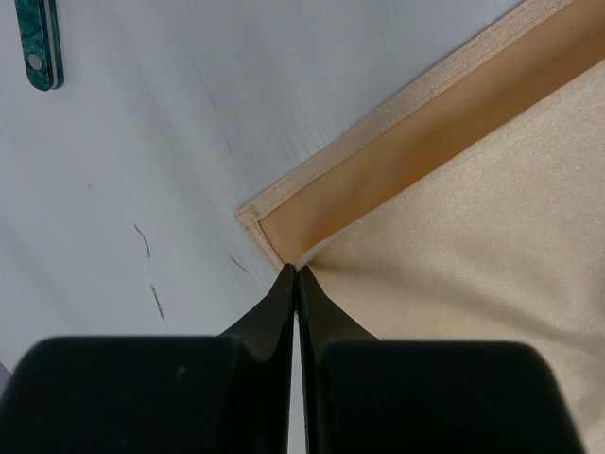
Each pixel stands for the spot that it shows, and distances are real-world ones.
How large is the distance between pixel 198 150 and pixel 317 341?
4.38 inches

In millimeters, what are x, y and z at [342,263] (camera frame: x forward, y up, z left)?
(168, -15, -18)

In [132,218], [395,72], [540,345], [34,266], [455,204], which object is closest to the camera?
[395,72]

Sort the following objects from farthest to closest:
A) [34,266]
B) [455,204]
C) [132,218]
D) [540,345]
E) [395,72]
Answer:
[34,266] > [132,218] > [540,345] > [455,204] > [395,72]

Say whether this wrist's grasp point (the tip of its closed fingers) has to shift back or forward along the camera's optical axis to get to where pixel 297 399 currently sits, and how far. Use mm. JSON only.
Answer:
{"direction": "back", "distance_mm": 47}

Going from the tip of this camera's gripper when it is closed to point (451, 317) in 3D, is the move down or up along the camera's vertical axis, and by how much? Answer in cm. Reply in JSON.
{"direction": "down", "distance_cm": 2.3}

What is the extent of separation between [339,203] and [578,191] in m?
0.088

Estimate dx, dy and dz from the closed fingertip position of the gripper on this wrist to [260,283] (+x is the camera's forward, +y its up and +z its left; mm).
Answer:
(35, -9, 18)

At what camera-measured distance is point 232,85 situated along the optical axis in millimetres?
142

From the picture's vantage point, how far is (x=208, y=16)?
13.3 cm

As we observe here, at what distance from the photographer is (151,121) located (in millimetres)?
159

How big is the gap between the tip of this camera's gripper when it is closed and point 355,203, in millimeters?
39

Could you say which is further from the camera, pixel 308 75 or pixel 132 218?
pixel 132 218

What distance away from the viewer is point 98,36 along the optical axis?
148mm

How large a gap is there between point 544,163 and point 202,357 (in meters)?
0.143

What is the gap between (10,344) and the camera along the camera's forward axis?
284 millimetres

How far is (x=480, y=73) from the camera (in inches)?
4.79

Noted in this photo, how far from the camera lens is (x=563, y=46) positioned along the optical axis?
0.113 m

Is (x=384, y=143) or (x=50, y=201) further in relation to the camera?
(x=50, y=201)

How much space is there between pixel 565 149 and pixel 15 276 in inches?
12.13

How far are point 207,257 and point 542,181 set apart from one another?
0.488 ft

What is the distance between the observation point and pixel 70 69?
0.520 ft

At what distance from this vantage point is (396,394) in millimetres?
31

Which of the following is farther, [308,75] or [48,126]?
[48,126]

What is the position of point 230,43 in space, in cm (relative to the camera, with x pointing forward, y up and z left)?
(13.5, 6.8, 2.7)

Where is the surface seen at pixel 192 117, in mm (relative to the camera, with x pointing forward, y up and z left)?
(153, 46, 46)

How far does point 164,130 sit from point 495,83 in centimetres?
13.0
